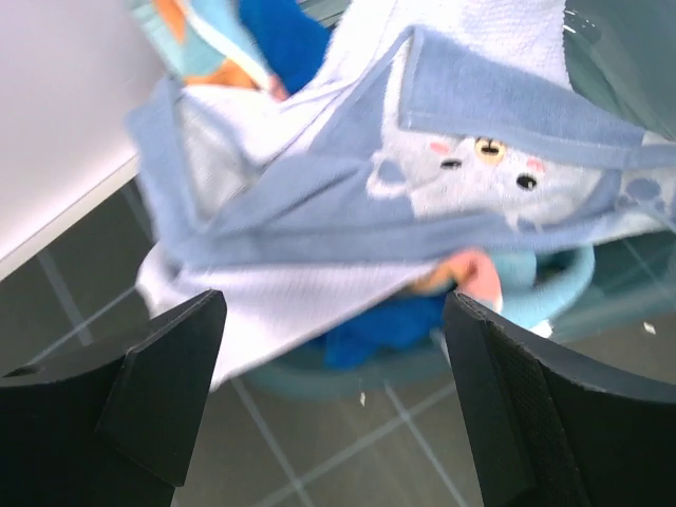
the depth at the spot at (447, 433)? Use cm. 31.1cm
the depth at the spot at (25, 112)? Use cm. 28.7cm
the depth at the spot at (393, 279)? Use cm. 22.9cm
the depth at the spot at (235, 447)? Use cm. 33.8cm
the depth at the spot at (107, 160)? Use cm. 36.8cm
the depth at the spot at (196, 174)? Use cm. 26.3cm
